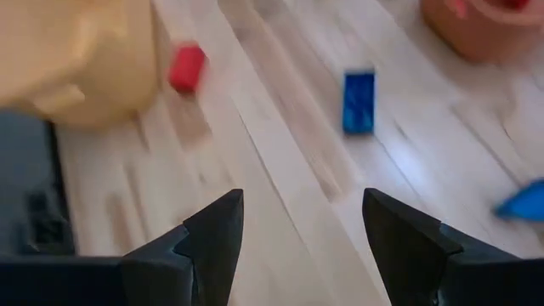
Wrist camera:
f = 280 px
The lateral shift required before the jaws line up with the blue brick at pixel (358,114) is 8cm to the right.
